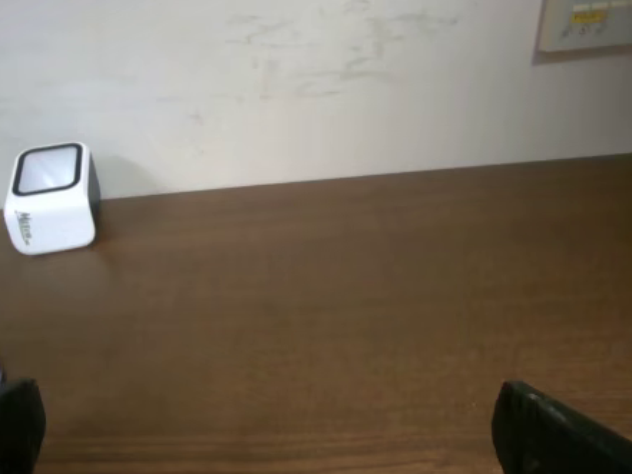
Estimate how far the point at (553,457) lies from the brown wooden bench near (357,307) in the physical scene.
Approximately 317 mm.
Distance of the point at (46,186) from the lens?
Approximately 490 mm.
What's the range from the camera to the brown wooden bench near (357,307)?
Approximately 397 mm.
closer one? the point at (85,383) / the point at (336,143)
The point at (85,383).
Distance from camera: which is greater, the point at (594,281) or the point at (532,152)?
The point at (532,152).
camera distance: the point at (553,457) less than the point at (37,229)? Yes or no?
Yes.
